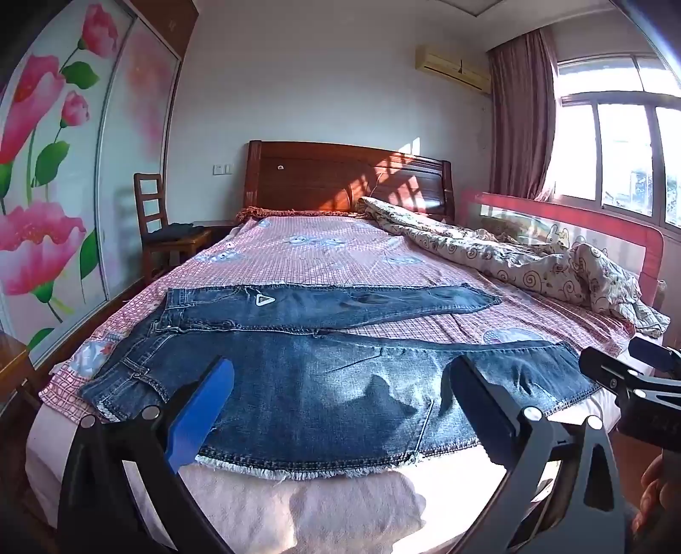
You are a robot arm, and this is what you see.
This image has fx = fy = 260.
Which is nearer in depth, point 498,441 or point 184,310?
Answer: point 498,441
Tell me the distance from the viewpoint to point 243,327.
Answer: about 36.3 cm
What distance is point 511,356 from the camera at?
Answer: about 34.5 cm
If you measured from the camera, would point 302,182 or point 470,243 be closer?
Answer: point 470,243
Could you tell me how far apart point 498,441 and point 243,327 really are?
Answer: about 35.6 cm
